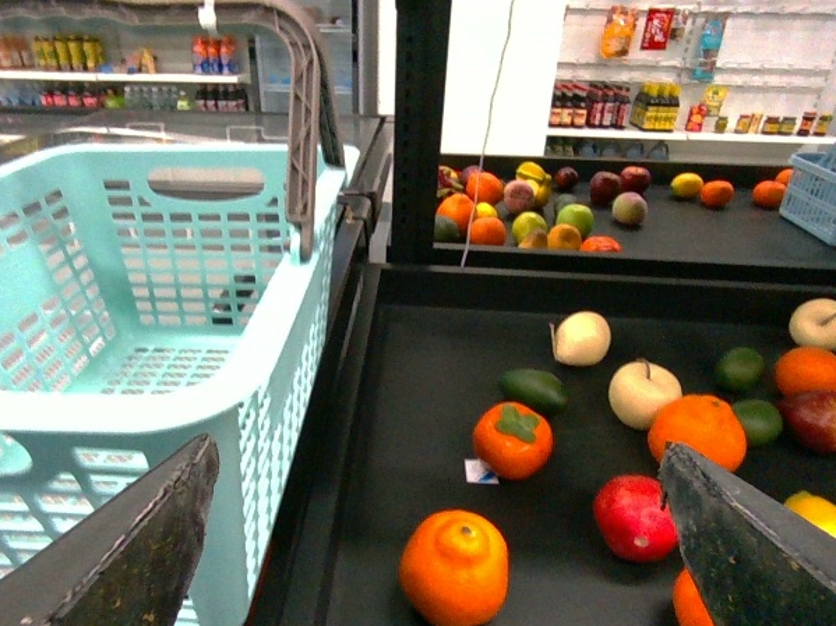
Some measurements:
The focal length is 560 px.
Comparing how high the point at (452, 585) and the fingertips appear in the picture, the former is lower.
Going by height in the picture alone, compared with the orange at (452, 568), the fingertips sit higher.
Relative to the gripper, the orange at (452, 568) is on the right.
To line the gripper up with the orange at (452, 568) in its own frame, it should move 4.4 cm right and 32.1 cm down.
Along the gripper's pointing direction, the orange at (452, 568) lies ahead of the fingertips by 22.5 cm.
